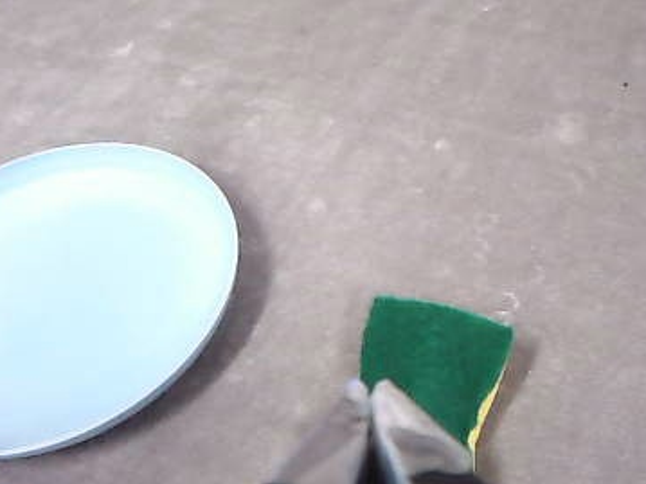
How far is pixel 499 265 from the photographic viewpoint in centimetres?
41.9

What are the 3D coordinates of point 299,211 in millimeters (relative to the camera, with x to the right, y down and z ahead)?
(-13, -18, 466)

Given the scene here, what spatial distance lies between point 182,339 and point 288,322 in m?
0.05

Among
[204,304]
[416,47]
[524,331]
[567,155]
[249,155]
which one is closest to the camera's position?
[524,331]

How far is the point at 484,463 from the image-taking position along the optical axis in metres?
0.35

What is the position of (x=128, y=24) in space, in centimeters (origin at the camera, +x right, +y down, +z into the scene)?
(-14.3, -16.1, 61.2)

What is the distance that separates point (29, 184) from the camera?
1.597 ft

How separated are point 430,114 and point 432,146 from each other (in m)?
0.03

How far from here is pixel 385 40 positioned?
0.56m

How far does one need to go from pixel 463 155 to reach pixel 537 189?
0.05m

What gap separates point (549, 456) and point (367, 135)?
9.06 inches

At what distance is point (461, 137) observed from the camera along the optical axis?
0.48 metres

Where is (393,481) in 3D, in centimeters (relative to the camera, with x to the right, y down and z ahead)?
(0.9, 3.0, 10.1)

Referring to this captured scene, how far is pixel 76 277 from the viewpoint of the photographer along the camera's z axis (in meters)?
0.45

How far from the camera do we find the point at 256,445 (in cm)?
37.6

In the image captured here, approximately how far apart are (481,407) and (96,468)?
17.9 centimetres

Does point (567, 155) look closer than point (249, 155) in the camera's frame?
Yes

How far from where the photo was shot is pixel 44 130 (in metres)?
0.55

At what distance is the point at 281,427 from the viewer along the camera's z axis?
1.245 feet

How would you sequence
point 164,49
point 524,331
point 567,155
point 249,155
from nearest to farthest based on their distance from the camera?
1. point 524,331
2. point 567,155
3. point 249,155
4. point 164,49

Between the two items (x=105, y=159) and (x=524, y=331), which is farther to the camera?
(x=105, y=159)

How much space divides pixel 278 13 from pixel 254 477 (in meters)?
0.36

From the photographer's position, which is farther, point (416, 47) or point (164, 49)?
point (164, 49)
